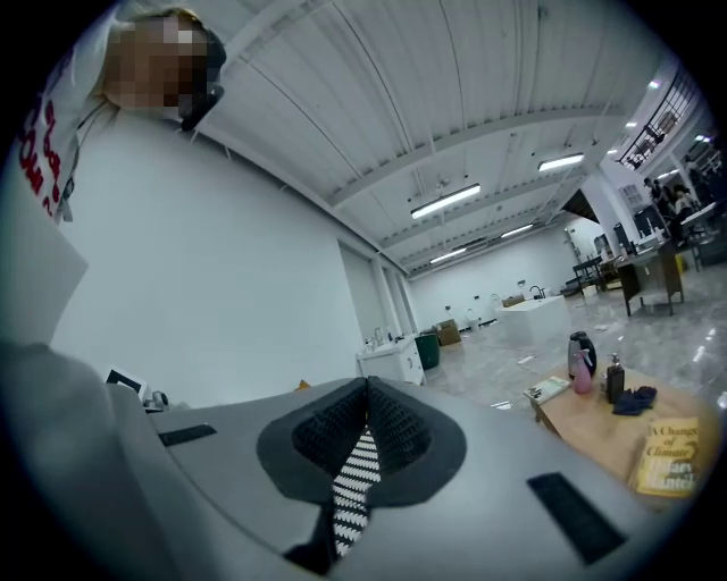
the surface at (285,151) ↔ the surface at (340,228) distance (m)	1.4
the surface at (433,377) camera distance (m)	2.6
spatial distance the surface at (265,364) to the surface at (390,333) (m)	2.0
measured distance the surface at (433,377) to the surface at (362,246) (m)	2.7
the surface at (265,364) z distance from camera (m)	0.9
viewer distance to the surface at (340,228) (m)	2.7
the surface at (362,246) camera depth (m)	3.3
